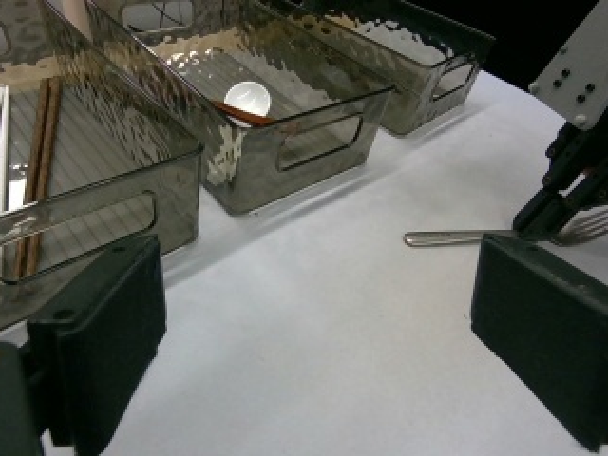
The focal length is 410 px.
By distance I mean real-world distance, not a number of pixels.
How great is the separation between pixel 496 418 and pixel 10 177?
354 mm

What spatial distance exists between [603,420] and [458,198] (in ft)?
1.057

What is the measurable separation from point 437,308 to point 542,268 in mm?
211

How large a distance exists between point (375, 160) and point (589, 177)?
167mm

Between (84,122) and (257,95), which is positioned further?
(257,95)

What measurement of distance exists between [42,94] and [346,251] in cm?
30.6

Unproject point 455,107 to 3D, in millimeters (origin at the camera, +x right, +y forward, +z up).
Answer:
(176, 489, 141)

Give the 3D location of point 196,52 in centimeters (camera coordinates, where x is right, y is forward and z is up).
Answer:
(-12.5, 47.4, 20.5)

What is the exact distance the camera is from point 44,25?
0.354 meters

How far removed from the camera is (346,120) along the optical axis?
341 mm

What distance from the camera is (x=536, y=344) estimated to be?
8.0 centimetres

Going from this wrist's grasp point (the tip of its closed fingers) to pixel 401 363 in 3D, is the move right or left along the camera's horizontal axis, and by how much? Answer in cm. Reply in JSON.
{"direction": "right", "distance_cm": 5.3}

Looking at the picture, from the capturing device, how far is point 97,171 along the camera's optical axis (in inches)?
12.14

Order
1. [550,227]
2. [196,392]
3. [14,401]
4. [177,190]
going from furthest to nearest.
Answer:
[550,227]
[177,190]
[196,392]
[14,401]

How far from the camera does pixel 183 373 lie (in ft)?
0.712

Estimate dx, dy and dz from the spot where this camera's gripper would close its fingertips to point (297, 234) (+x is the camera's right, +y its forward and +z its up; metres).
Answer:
(-0.010, 0.191, 0.003)

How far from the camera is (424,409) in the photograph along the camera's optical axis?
0.229 metres

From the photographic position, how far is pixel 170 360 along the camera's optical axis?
0.221 m

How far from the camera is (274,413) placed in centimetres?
21.2

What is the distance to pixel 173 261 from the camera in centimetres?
26.7

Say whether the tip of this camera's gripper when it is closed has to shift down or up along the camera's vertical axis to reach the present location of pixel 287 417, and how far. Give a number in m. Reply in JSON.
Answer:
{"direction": "down", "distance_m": 0.090}

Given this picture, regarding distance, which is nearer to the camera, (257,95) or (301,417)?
(301,417)

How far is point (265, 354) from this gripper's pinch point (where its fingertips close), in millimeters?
139

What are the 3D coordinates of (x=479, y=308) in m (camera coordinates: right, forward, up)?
(0.040, 0.095, -0.018)

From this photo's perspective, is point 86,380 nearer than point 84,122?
Yes

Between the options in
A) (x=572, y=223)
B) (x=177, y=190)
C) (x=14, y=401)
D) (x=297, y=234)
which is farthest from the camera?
(x=572, y=223)

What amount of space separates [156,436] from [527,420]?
20.1 centimetres
